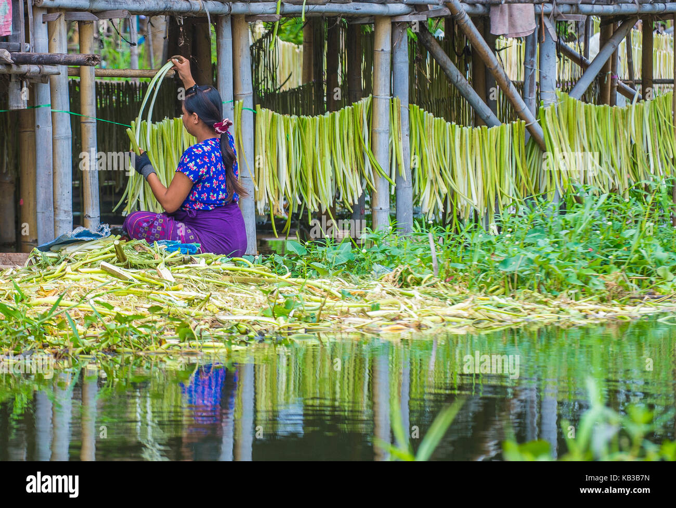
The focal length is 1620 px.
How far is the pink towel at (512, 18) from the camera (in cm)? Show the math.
Opposite edges: (490, 21), (535, 21)
Real size ≈ 34.4 cm
Apparent size = 535 − 490 = 45 px
Distance = focal length × real size / apparent size = 1620 × 34.4 / 45 = 1238.4 cm
